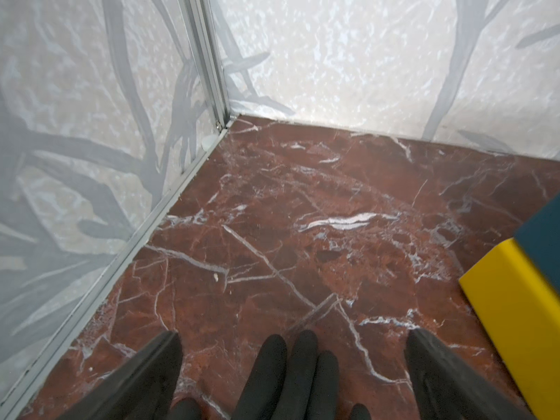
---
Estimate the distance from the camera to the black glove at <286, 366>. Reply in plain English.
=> Looking through the camera, the black glove at <286, 366> is about 0.188 metres away.
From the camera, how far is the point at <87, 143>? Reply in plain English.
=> The depth at the point at <87, 143> is 0.274 metres.
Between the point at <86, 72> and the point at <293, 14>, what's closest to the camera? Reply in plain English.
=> The point at <86, 72> and the point at <293, 14> differ in depth, and the closer of them is the point at <86, 72>.
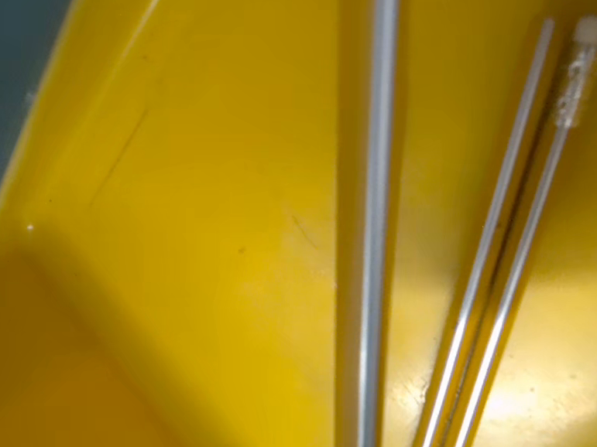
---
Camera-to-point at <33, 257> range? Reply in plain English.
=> Relative to the camera, the point at <33, 257> sits at a depth of 0.192 metres.
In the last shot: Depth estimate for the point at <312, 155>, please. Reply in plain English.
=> The point at <312, 155> is at a depth of 0.138 metres.
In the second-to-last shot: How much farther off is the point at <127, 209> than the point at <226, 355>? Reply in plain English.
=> The range offset of the point at <127, 209> beyond the point at <226, 355> is 0.126 metres.
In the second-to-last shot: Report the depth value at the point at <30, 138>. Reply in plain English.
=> Seen from the camera, the point at <30, 138> lies at a depth of 0.228 metres.
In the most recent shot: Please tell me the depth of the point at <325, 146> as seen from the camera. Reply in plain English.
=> The distance between the lens and the point at <325, 146> is 0.136 metres.
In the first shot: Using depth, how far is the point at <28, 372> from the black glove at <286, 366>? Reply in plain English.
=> Going straight from the point at <28, 372> to the black glove at <286, 366> covers 0.272 metres.
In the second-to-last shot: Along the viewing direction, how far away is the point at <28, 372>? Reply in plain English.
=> Measured from the camera, the point at <28, 372> is 0.255 metres away.
